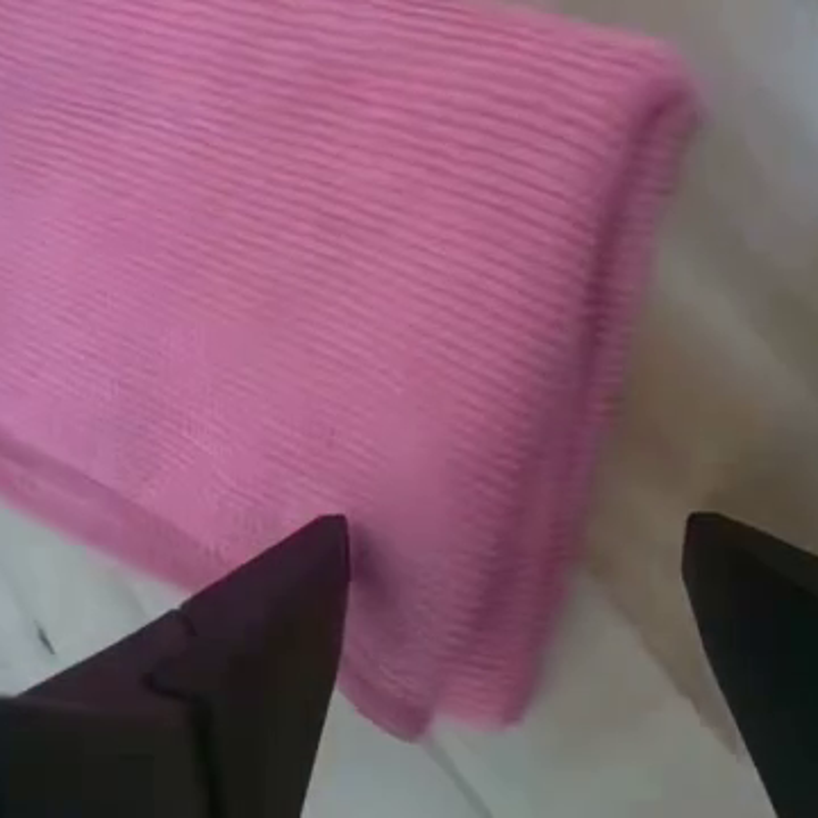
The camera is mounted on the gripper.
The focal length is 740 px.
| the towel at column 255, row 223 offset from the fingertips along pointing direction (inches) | 1 |
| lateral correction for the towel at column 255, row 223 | left |
